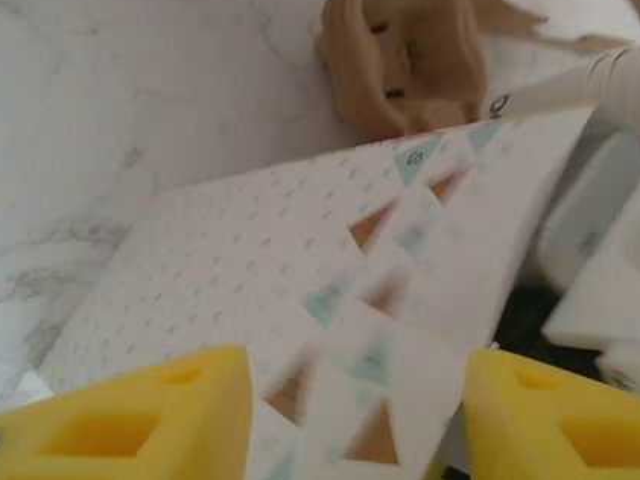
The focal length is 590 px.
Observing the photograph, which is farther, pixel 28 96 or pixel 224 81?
pixel 224 81

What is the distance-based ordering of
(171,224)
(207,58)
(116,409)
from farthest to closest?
(207,58), (171,224), (116,409)

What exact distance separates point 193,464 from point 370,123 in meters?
0.303

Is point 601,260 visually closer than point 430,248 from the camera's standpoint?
Yes

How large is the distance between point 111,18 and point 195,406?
12.05 inches

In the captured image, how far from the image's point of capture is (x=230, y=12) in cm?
36.3

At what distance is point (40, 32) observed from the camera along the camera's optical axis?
0.306 meters

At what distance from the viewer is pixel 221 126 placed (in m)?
0.360

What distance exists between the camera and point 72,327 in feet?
0.992

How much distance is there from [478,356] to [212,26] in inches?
12.59

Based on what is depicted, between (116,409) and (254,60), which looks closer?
(116,409)

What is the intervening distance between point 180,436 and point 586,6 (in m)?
0.543

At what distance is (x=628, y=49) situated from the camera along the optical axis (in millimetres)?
367

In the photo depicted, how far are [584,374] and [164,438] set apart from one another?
0.068 meters

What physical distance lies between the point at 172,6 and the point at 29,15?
78 millimetres

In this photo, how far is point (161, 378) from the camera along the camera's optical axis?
0.081 meters

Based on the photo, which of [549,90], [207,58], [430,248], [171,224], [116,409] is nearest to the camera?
[116,409]

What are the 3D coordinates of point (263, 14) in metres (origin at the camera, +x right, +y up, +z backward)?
(-0.036, 0.146, -0.376)

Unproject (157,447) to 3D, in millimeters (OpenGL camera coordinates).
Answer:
(-17, -22, -65)

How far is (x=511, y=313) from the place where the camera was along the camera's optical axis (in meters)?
0.106

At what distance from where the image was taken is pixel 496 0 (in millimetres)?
425

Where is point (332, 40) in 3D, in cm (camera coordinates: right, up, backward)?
(0.7, 11.8, -34.3)

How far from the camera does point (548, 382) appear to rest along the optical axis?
0.258 ft
